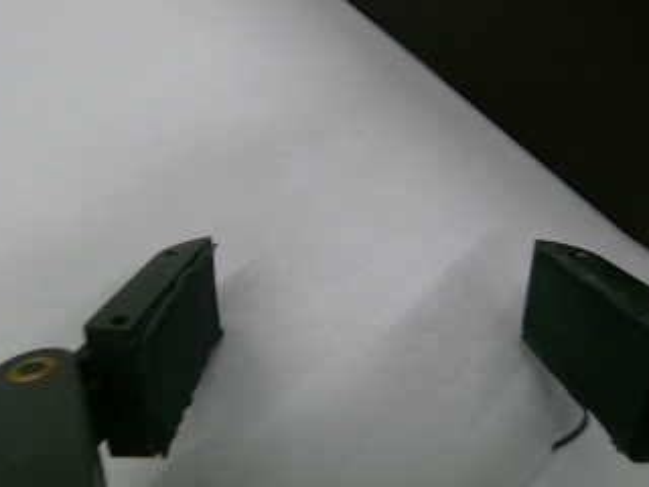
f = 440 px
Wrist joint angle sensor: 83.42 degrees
**What is the true 3D distance from the table near column 155, row 132 to the spot at pixel column 631, row 126? (Unit: cm)**
Roughly 12.6 cm

**Quick one: depth of the spot at pixel column 631, row 199? (Unit: cm)**
Roughly 11.0 cm

**Check: the table near column 155, row 132 nearer than 10 cm to camera? Reply YES or NO.**
NO

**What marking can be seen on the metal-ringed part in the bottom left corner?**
It has a round, brass-coloured ring around a dark hole.

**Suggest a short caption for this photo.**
Open gripper above a white surface

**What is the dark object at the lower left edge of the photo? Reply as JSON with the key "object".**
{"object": "gripper finger"}

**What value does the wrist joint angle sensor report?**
The wrist joint angle sensor reports 83.42 degrees.

